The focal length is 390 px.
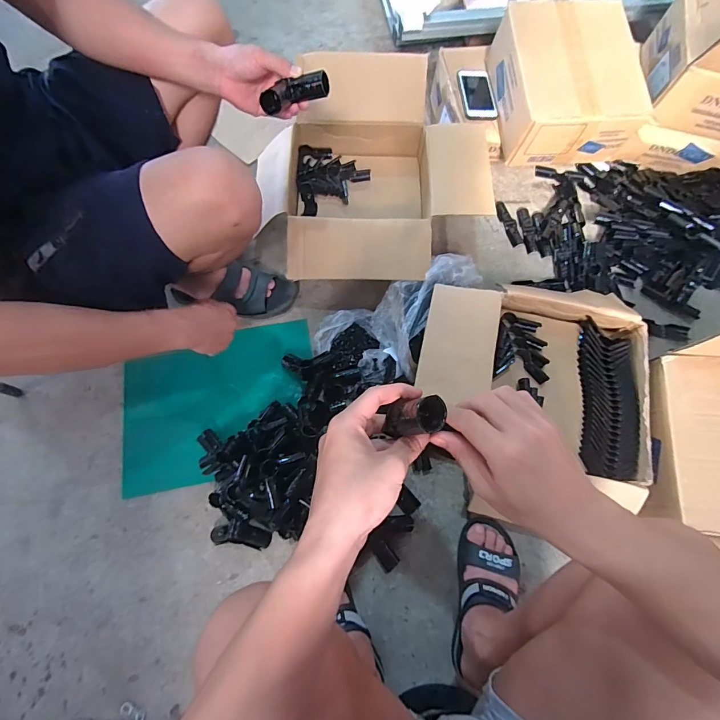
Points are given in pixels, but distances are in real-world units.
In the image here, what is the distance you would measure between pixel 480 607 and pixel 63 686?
709 millimetres

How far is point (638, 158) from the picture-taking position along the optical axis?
99.8 cm

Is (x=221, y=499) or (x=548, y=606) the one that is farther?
(x=221, y=499)

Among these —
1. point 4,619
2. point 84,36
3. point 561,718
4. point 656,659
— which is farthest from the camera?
point 4,619

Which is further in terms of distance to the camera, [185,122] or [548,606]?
[185,122]

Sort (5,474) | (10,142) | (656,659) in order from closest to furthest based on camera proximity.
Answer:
(656,659)
(10,142)
(5,474)

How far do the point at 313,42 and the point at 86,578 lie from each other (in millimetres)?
1464

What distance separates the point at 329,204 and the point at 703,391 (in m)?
0.83

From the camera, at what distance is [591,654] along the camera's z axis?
0.39 meters

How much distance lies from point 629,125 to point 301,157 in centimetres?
73.8

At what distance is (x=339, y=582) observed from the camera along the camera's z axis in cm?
27.1

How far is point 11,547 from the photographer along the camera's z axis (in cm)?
70.8

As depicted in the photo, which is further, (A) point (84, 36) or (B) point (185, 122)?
(B) point (185, 122)

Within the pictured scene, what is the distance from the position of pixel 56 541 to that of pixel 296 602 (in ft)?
2.28

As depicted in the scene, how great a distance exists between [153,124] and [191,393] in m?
0.51

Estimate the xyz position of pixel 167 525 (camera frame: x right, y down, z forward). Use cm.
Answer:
(-36.5, 31.4, 73.7)

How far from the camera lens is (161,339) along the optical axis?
0.56 metres

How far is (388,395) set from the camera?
0.35m

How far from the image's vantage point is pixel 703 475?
63.4cm

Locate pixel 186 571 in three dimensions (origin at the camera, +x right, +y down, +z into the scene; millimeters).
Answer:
(-315, 385, 708)

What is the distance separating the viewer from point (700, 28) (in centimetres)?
80.4

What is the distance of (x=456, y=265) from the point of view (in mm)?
809

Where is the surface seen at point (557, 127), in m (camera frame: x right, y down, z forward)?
(0.415, -0.490, 0.819)
